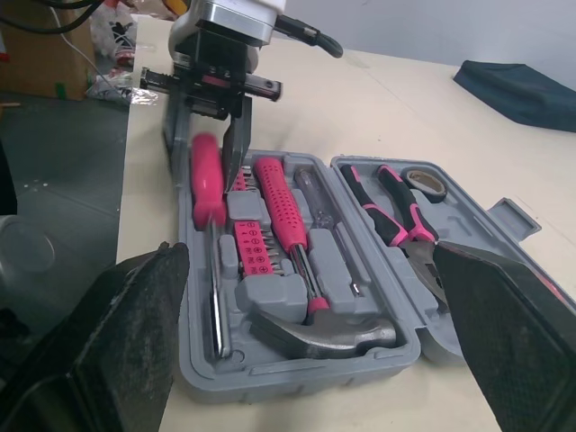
Q: I'd like to know which is nearer the camera: the surface at (198, 399) or the surface at (423, 408). Answer in a sentence.
A: Between the surface at (198, 399) and the surface at (423, 408), the one closer to the camera is the surface at (198, 399).
Q: Can you tell how far the surface at (375, 369) is from the camera? Tell me briefly.
A: The scene depth at the surface at (375, 369) is 17.4 centimeters.
Q: What's the depth to the surface at (410, 200)? Tell me briefly.
A: The surface at (410, 200) is at a depth of 29.4 centimeters.
Q: Camera distance of the surface at (334, 410)? Answer in a sentence.
A: Judging by eye, the surface at (334, 410) is 17.3 centimeters from the camera.
Q: Can you estimate how far the surface at (305, 175) is from the surface at (410, 200)? Answer in a sentence.
A: In the real scene, the surface at (410, 200) and the surface at (305, 175) are separated by 8.8 centimeters, point to point.
Q: What's the length of the vector from the surface at (423, 408) to the surface at (198, 399)? Answer in a sentence.
A: The real-world distance between the surface at (423, 408) and the surface at (198, 399) is approximately 11.5 centimeters.
